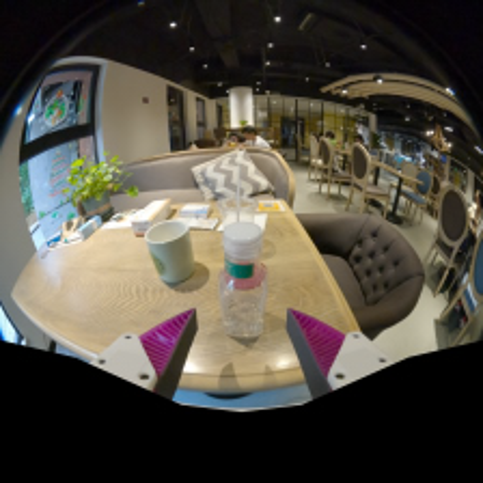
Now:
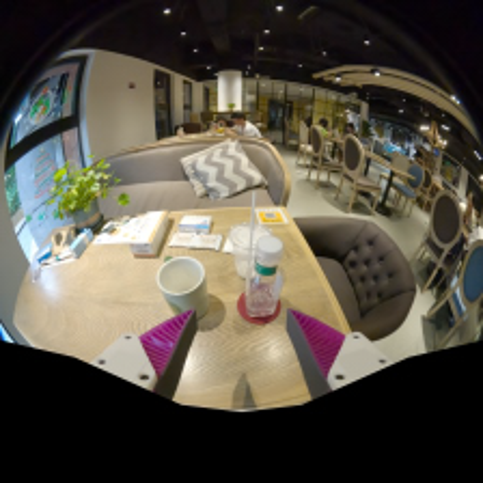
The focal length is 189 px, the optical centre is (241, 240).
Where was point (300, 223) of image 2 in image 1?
[302, 218]
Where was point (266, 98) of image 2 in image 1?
[278, 115]
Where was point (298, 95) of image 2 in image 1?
[308, 111]
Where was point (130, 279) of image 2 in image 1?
[128, 252]
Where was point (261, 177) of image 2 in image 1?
[268, 183]
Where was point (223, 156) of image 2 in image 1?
[231, 164]
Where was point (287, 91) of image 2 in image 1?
[298, 107]
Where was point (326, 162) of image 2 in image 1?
[335, 173]
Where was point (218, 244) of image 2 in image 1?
[214, 225]
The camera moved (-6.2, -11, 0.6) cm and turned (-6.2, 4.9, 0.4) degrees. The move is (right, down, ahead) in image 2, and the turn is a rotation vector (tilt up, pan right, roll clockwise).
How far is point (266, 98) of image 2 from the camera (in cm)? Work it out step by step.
Match in image 1: (278, 115)
Lens distortion: too large to triangulate
Depth: about 466.8 cm
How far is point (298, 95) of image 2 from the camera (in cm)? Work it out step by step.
Match in image 1: (308, 111)
Lens distortion: too large to triangulate
Depth: about 451.2 cm
